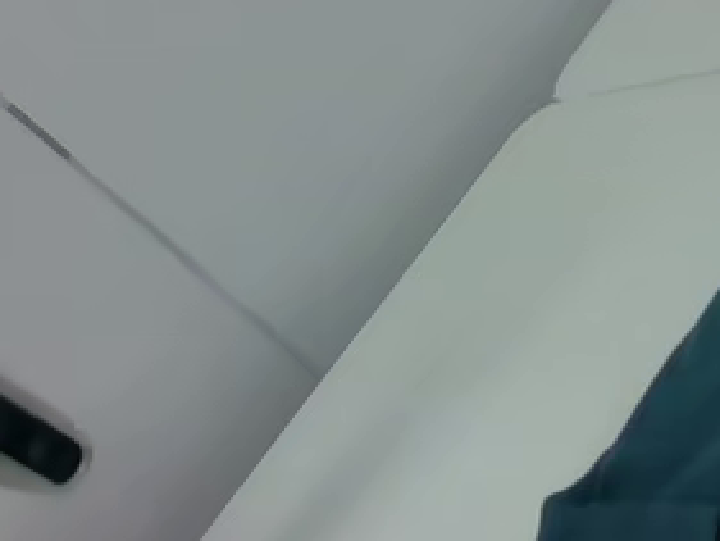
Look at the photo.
### As seen in the photo, which lies farther from the camera: pixel (631,396) or the table at (431,452)?
the table at (431,452)

### How far from the camera would you say pixel (603,324) is, in inches?
26.6 inches

### camera to pixel (52,1) longer than camera to pixel (670,349)? Yes or no?
yes

### the depth at pixel (485,19), in inches?
38.3 inches

